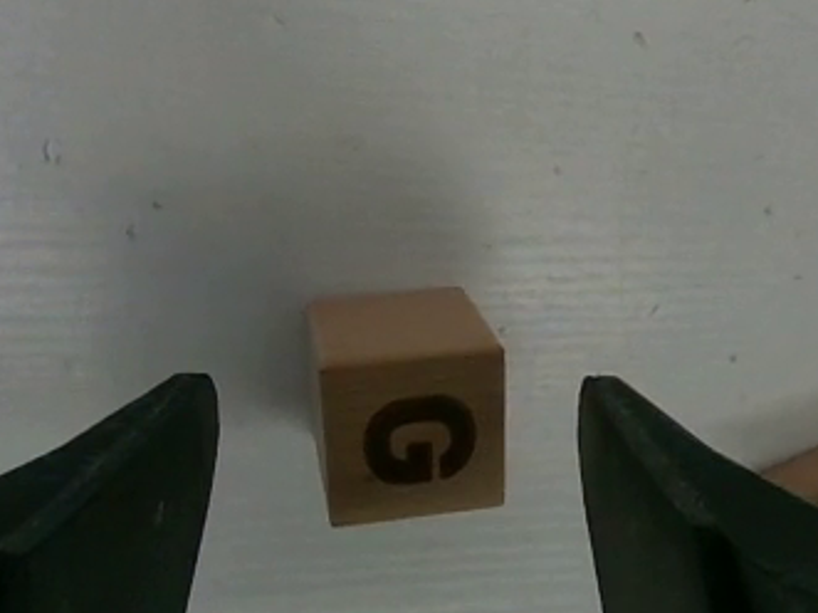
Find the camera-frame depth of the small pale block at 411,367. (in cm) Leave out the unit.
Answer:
15
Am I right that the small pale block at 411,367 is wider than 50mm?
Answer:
nope
